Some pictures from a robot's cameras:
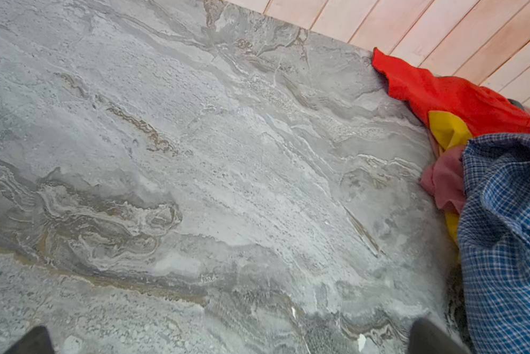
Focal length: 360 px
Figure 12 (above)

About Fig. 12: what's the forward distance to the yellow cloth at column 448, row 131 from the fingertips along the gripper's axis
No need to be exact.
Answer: 33 cm
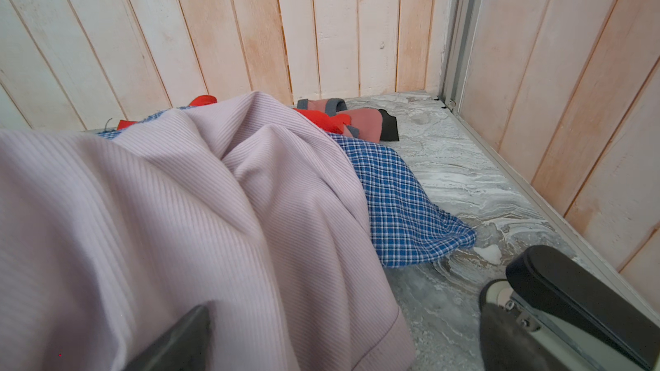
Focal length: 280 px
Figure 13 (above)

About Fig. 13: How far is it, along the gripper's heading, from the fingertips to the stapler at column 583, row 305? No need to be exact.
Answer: 3 cm
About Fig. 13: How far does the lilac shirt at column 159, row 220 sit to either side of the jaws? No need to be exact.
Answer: 6 cm to the left
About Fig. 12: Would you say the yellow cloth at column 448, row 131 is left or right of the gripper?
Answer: Right
